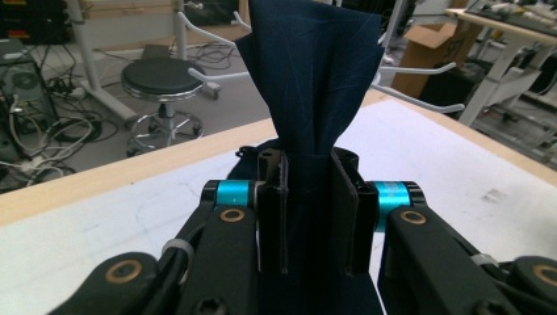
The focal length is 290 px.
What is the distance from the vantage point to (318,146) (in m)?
0.100

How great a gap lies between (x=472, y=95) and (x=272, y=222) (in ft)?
7.388

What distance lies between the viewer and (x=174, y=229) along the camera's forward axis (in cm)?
32.2

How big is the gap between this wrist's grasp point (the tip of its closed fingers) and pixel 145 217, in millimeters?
277

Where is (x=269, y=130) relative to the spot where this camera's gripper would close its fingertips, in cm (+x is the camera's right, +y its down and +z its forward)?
(-2.6, -5.7, 42.1)

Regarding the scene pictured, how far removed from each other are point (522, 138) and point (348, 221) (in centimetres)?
262.9

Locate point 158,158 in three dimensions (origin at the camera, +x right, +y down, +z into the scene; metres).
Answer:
(-0.184, 0.001, 0.436)

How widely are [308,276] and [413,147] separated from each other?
0.503m

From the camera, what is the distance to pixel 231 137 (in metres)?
0.506

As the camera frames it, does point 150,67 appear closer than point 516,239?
No

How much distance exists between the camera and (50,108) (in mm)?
1336

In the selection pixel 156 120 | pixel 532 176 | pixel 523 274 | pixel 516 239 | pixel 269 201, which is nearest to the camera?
pixel 523 274

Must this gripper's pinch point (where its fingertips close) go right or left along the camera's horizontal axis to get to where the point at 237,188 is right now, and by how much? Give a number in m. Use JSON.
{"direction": "left", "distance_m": 0.022}

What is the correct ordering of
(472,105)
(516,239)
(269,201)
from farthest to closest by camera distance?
(472,105) > (516,239) > (269,201)

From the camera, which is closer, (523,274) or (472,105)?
(523,274)

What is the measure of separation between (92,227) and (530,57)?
10.076 feet

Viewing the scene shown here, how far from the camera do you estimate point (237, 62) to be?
2.376 meters

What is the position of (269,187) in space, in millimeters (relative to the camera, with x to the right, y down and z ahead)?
(-2, 8, 80)

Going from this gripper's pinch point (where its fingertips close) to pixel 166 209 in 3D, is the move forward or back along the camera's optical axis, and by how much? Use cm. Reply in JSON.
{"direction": "forward", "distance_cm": 22.7}

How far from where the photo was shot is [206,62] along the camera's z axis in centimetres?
228.1

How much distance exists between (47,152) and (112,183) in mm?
1189

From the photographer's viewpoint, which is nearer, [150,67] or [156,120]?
[150,67]

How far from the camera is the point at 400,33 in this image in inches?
132.72

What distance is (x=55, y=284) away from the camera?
25.8 cm

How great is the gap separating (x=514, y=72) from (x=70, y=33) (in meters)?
3.309

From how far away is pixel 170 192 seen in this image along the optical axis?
362 millimetres

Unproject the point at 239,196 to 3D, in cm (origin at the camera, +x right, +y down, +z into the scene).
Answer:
(-1.2, 1.2, 8.5)
